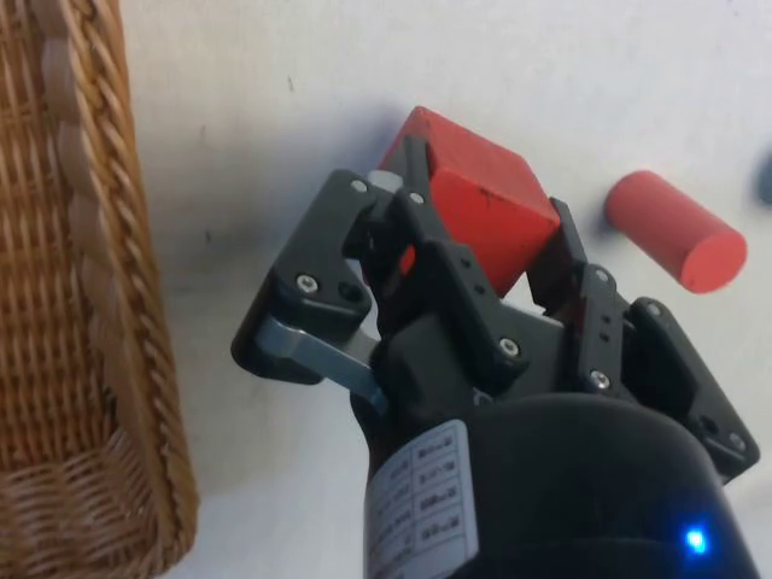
Which is at a greater distance from the camera, the cylinder at pixel (673, 230) or the cube at pixel (483, 199)? Use a full sentence.
Answer: Looking at the cylinder at pixel (673, 230) and the cube at pixel (483, 199), the one further back is the cylinder.
How wide does the hand have to open to take the cylinder at pixel (673, 230)? No need to be exact. Use a full sentence.
Answer: The real-world width of the cylinder at pixel (673, 230) is close to 3 centimeters.
I'd like to know the distance between the cube at pixel (483, 199) and the cylinder at pixel (673, 230). No need to be exact. Use a full sentence.
Answer: distance from the cube at pixel (483, 199) to the cylinder at pixel (673, 230) is roughly 11 centimeters
I need the length of the cylinder at pixel (673, 230). No need to be exact. Use a full sentence.
Answer: At full length, the cylinder at pixel (673, 230) measures close to 7 centimeters.
